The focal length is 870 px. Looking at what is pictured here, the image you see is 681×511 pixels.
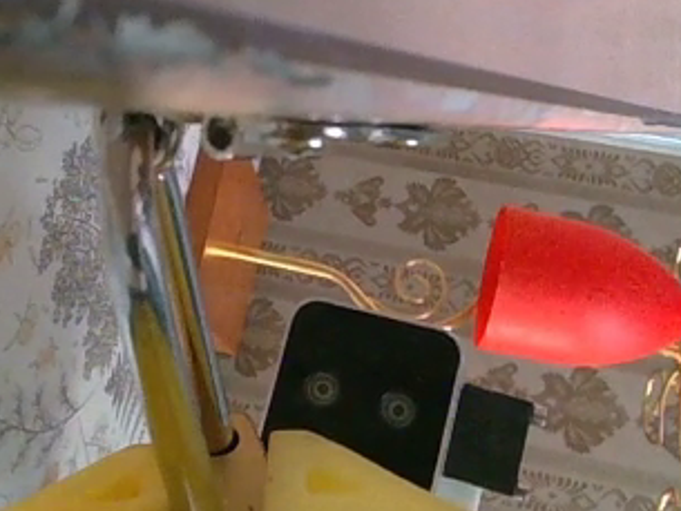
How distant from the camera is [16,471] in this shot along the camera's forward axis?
32.4cm

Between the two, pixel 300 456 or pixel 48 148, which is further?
pixel 48 148

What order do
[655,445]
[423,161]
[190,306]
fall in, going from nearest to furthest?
[190,306]
[655,445]
[423,161]

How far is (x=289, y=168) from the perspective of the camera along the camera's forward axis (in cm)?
79.9

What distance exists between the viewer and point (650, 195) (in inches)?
31.27

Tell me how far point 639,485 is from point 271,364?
300 millimetres

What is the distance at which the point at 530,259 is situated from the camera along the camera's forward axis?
18.54 inches

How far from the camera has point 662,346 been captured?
495 millimetres

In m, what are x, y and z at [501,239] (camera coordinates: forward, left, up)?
(0.479, -0.084, 0.009)

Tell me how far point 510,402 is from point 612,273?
28.5 cm

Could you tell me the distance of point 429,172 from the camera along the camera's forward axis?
800mm

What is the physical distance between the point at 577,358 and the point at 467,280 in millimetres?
281

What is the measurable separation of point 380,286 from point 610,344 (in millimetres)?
304

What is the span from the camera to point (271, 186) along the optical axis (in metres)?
0.793

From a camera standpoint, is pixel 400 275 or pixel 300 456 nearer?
pixel 300 456

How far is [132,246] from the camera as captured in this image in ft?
0.224

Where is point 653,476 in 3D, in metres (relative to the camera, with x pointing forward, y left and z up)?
(0.730, -0.238, -0.168)

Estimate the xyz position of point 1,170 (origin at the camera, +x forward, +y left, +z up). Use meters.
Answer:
(0.256, 0.104, 0.026)

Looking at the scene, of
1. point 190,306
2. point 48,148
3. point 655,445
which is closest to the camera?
point 190,306

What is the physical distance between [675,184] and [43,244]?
0.635 metres

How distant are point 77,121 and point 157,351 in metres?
0.259

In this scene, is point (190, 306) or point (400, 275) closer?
point (190, 306)

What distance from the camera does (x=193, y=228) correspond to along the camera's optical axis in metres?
0.501
